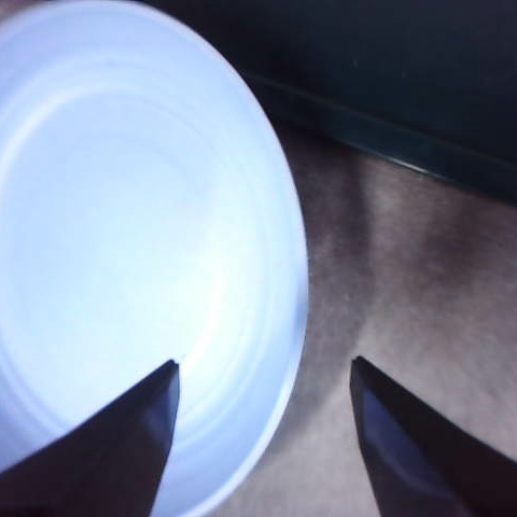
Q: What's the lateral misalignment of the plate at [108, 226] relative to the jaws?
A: Looks like 6.6 centimeters to the left.
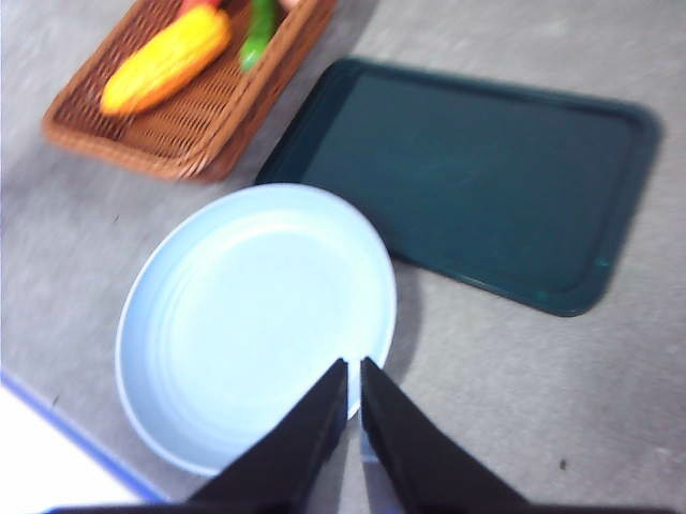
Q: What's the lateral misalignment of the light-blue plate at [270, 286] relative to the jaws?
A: Looks like 6.0 centimeters to the left.
